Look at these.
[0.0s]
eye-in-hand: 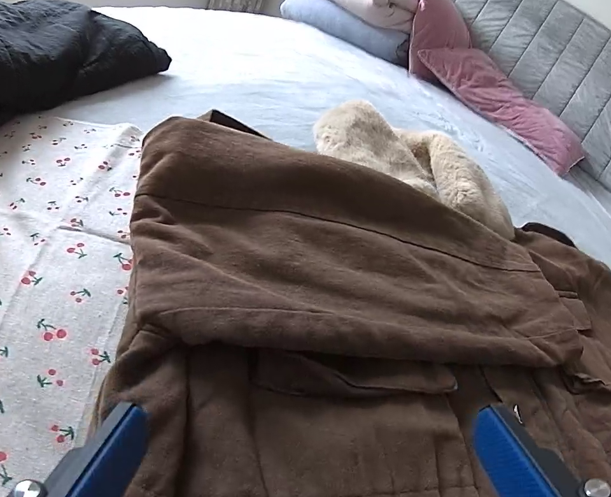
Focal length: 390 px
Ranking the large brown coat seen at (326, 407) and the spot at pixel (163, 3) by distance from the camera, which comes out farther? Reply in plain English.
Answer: In this photo, of the large brown coat seen at (326, 407) and the spot at pixel (163, 3), the more distant one is the spot at pixel (163, 3).
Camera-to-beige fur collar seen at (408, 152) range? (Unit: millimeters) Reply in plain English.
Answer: The scene depth at the beige fur collar seen at (408, 152) is 396 millimeters.
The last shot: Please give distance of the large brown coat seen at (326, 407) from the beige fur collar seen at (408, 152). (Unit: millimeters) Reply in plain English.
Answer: The direct distance between the large brown coat seen at (326, 407) and the beige fur collar seen at (408, 152) works out to 297 millimeters.
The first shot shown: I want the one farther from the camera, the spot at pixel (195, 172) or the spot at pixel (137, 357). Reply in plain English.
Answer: Of the spot at pixel (195, 172) and the spot at pixel (137, 357), the one sitting further away is the spot at pixel (195, 172).
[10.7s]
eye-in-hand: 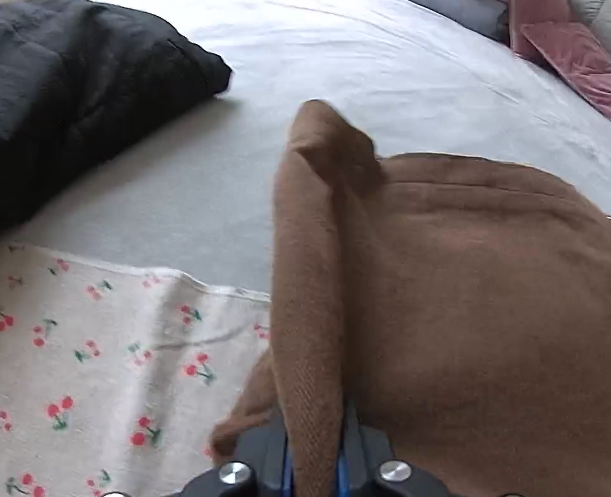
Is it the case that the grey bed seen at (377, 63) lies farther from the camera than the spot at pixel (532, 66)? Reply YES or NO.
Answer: NO.
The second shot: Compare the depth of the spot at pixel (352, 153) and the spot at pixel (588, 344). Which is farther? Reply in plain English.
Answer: Between the spot at pixel (352, 153) and the spot at pixel (588, 344), the object deeper in the scene is the spot at pixel (352, 153).
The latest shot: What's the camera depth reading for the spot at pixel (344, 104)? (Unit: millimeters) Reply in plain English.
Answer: The scene depth at the spot at pixel (344, 104) is 378 millimeters.
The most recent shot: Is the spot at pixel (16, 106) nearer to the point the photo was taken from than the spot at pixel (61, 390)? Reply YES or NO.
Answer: NO.
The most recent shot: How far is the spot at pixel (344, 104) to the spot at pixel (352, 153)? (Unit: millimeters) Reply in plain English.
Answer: The spot at pixel (352, 153) lies at a distance from the spot at pixel (344, 104) of about 197 millimeters.
